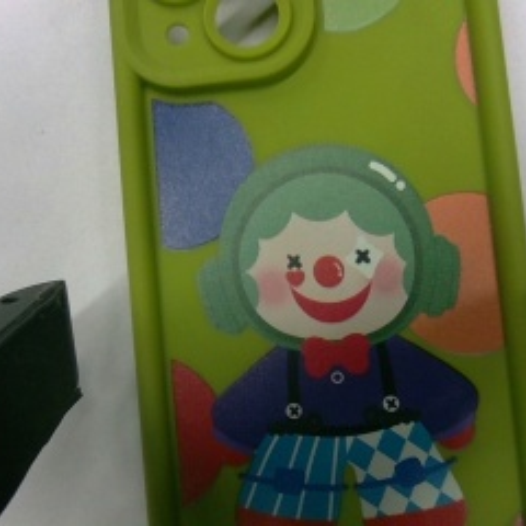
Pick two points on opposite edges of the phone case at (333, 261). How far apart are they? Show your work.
Real size ≈ 7.8 cm
Edges: (129, 278), (525, 246)
Size in pixels = sqrt((525 - 129)^2 + (278 - 246)^2) = 397 px
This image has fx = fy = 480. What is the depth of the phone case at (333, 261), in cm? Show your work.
Distance = focal length * real size / size in pixels = 480 * 7.8 / 397 = 9.4 cm
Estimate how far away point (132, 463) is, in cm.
10.4
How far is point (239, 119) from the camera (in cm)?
9.8
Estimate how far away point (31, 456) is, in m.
0.072
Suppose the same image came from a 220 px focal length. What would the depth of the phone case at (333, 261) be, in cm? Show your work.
Distance = focal length * real size / size in pixels = 220 * 7.8 / 397 = 4.3 cm
